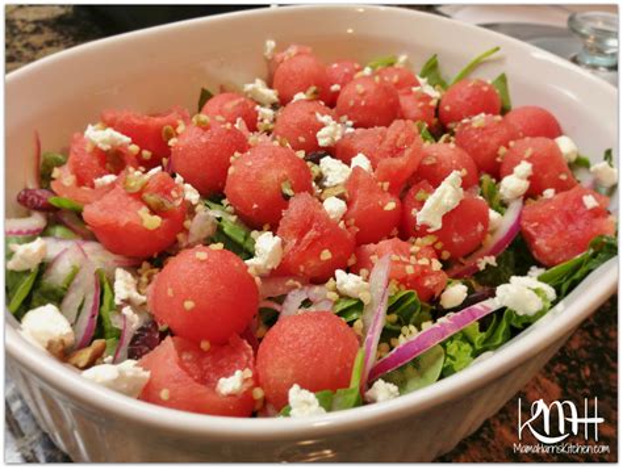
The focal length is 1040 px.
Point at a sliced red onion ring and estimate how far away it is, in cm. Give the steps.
Location: (375, 313)
Opposite edges: (364, 386), (385, 255)
Size in pixels = √((385 - 364)² + (386 - 255)²) = 133 px
Actual size ≈ 3.6 cm
Distance = focal length × actual size / size in pixels = 1040 × 3.6 / 133 = 28.2 cm
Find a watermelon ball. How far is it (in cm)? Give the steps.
Location: (199, 376)
Opposite edges: (138, 364), (255, 381)
Size in pixels = √((255 - 138)² + (381 - 364)²) = 118 px
Actual size ≈ 3.0 cm
Distance = focal length × actual size / size in pixels = 1040 × 3.0 / 118 = 26.4 cm
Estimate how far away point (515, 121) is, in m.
0.366
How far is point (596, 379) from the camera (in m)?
0.326
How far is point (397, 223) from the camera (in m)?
0.315
